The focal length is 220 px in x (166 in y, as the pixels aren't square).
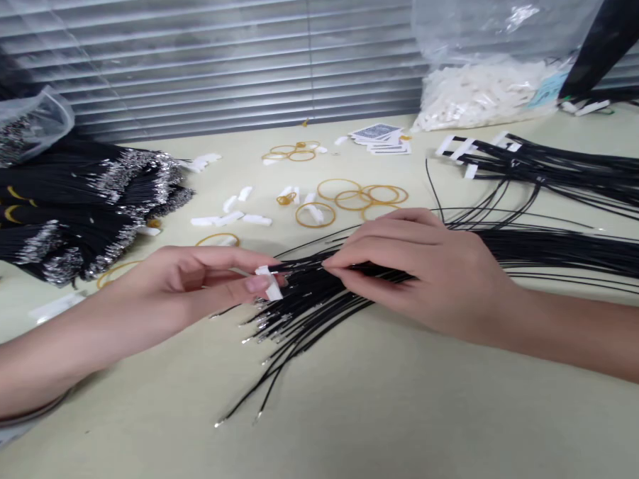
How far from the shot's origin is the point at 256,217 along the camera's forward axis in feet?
0.755

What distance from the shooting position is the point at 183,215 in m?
0.244

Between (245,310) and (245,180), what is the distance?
22.9cm

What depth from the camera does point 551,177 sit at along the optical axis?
25.4cm

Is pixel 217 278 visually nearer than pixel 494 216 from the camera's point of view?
Yes

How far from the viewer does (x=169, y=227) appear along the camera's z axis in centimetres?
22.9

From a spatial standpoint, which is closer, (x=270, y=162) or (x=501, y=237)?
(x=501, y=237)

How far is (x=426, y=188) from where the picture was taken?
26.5cm

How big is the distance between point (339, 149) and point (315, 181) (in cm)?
11.2

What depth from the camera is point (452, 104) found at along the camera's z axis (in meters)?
0.354

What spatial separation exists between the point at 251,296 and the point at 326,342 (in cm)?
6.2

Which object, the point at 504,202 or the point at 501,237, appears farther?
the point at 504,202

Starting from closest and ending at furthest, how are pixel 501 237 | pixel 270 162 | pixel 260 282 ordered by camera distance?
pixel 260 282, pixel 501 237, pixel 270 162

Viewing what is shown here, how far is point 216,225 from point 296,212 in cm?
8.6

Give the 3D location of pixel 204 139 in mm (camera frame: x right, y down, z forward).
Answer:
(-222, -256, 412)

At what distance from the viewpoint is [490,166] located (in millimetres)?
275

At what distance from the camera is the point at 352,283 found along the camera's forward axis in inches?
5.41

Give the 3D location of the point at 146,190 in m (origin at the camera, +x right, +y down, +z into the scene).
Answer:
(-0.193, -0.073, 0.233)

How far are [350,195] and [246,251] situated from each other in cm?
16.4

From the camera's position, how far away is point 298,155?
0.342 meters

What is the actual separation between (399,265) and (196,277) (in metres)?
0.130

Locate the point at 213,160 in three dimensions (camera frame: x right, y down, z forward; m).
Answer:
(-0.169, -0.166, 0.339)

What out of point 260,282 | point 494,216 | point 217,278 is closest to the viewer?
point 260,282
